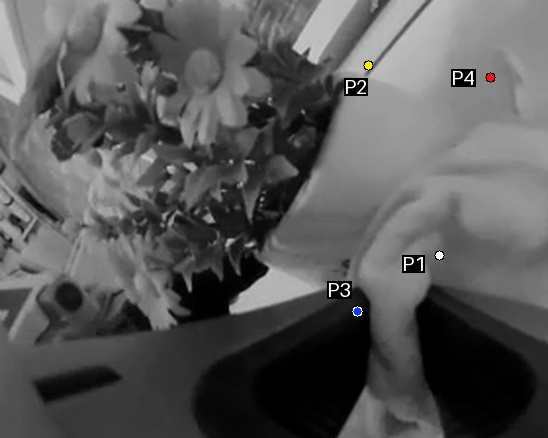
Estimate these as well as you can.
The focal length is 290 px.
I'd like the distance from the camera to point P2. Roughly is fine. 0.30 m
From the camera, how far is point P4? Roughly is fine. 0.12 m
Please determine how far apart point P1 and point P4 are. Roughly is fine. 0.12 m
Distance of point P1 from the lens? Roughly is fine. 0.10 m
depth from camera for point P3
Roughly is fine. 0.10 m
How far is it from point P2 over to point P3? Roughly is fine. 0.30 m
